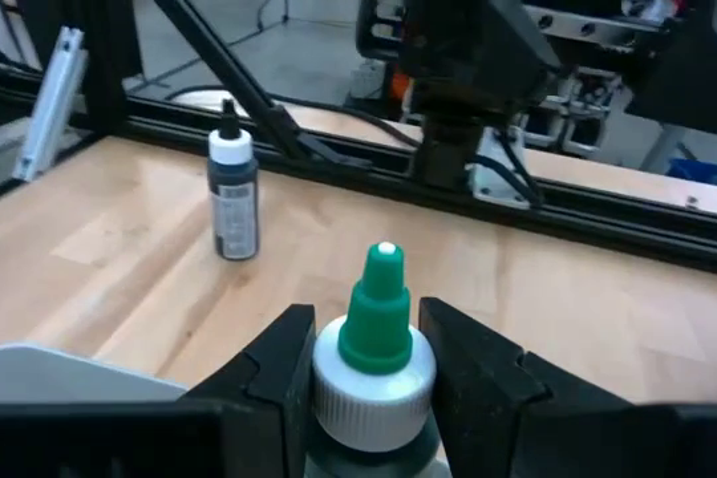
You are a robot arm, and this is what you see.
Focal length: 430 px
**Question:** Is the fingertip distance to the green-capped white bottle located at (376,340) shorter than 0.05 meters?
**Answer:** yes

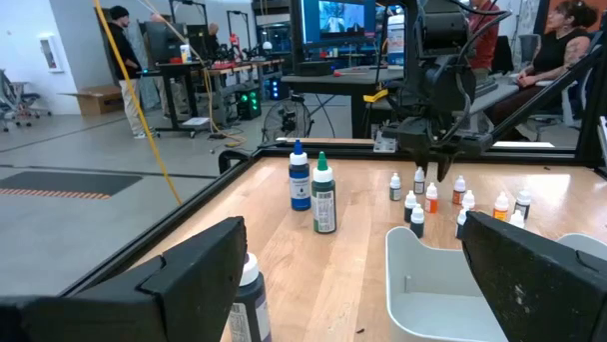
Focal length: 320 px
**Question:** Is the fingertip distance to the small bottles located at (430,196) shorter than 0.89 meters?
**Answer:** yes

